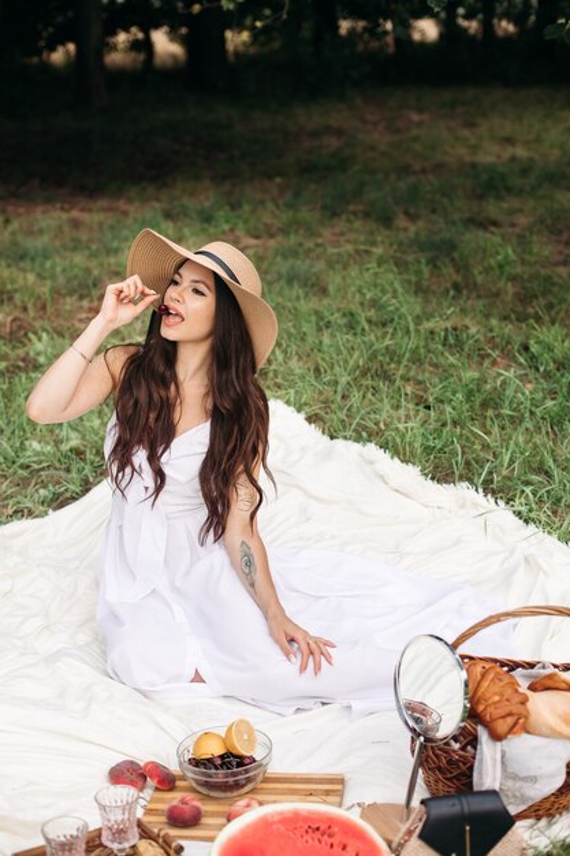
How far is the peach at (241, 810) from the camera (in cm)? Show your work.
Opposite edges: (226, 819), (259, 801)
Actual size ≈ 9.6 cm
Apparent size = sqrt((259 - 226)^2 + (819 - 801)^2) = 38 px
Focal length ≈ 1140 px
Distance from the camera = focal length * actual size / apparent size = 1140 * 9.6 / 38 = 288.0 cm
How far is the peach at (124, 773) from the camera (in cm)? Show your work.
Opposite edges: (107, 776), (145, 777)
Actual size ≈ 10.7 cm
Apparent size = sqrt((145 - 107)^2 + (777 - 776)^2) = 38 px
Distance from the camera = focal length * actual size / apparent size = 1140 * 10.7 / 38 = 321.0 cm
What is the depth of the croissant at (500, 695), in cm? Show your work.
Opposite edges: (494, 664), (495, 740)
Actual size ≈ 19.2 cm
Apparent size = sqrt((495 - 494)^2 + (740 - 664)^2) = 76 px
Distance from the camera = focal length * actual size / apparent size = 1140 * 19.2 / 76 = 288.0 cm
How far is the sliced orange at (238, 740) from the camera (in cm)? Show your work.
Opposite edges: (240, 718), (240, 755)
Actual size ≈ 10.2 cm
Apparent size = 755 - 718 = 37 px
Distance from the camera = focal length * actual size / apparent size = 1140 * 10.2 / 37 = 314.3 cm
